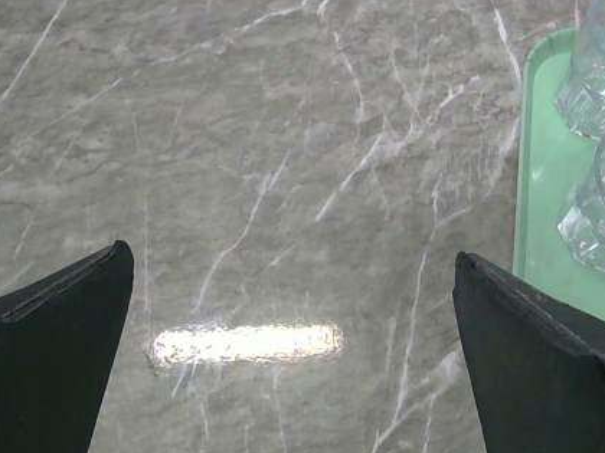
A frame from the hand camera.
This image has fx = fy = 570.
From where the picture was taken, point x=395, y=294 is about 0.38 meters away.
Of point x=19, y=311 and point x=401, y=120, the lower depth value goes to point x=19, y=311.
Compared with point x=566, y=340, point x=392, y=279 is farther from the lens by 0.29 meters.
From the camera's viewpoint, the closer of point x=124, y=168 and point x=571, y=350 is point x=571, y=350.
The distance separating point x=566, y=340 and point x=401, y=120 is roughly 0.34 meters.
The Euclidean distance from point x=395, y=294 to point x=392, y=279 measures 0.01 meters.
